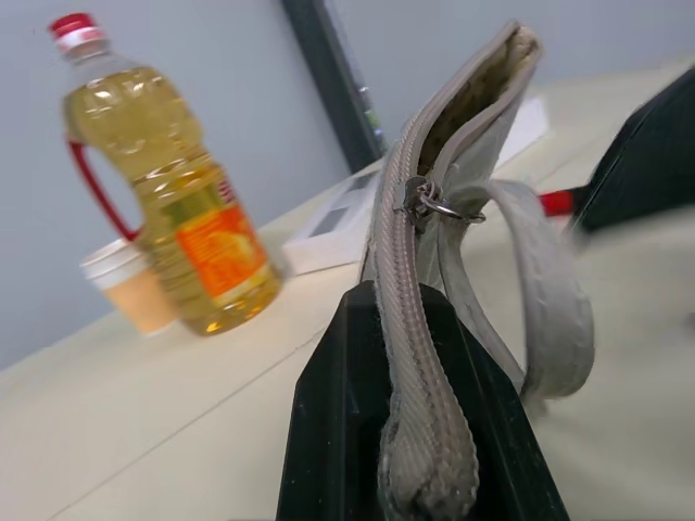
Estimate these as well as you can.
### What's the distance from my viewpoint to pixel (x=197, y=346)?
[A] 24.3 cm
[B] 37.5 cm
B

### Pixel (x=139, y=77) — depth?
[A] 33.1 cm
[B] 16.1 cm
A

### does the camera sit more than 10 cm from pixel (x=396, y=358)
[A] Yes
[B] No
B

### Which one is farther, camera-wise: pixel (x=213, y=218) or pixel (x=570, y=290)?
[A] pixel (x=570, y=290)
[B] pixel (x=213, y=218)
B

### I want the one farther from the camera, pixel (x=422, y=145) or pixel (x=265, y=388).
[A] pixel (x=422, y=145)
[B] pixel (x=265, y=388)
B

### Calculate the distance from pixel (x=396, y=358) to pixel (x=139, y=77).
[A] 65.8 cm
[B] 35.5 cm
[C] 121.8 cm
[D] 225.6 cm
B

